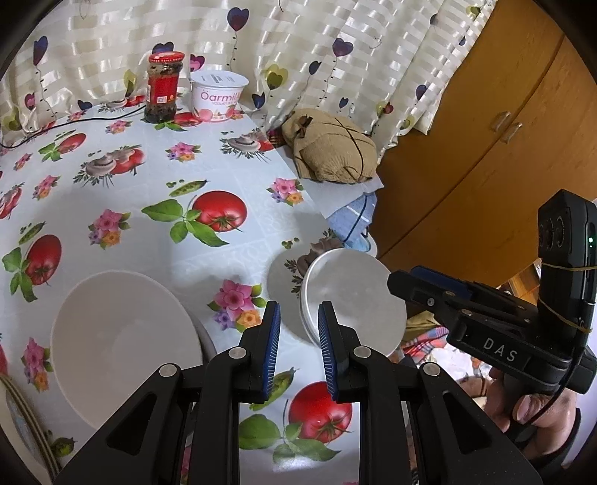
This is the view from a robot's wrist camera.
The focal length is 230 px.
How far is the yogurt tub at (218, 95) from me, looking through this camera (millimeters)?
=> 322
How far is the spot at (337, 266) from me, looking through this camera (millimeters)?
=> 221
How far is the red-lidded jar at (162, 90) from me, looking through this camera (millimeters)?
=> 269
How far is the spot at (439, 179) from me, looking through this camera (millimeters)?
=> 708
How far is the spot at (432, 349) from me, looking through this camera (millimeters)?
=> 641
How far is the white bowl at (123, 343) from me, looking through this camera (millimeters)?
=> 115
